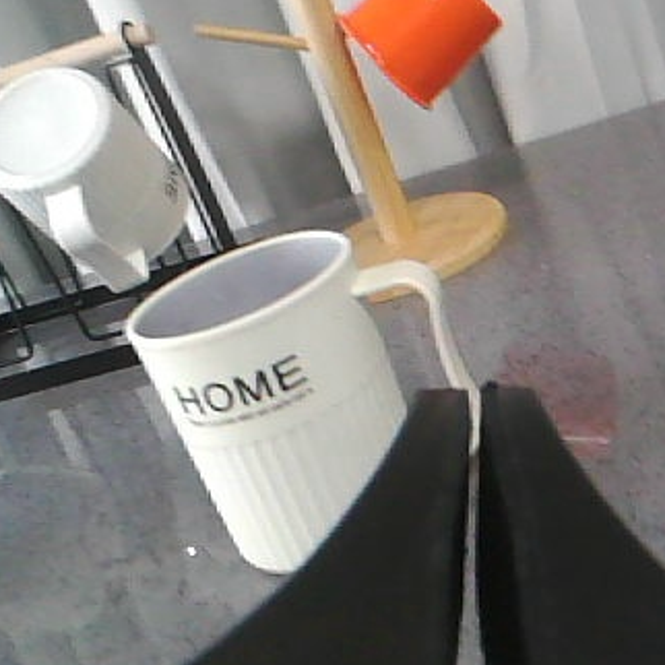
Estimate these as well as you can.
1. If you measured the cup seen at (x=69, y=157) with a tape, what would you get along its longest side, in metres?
0.120 metres
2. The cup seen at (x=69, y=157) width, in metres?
0.076 metres
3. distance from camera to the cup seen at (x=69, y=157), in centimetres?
52.4 centimetres
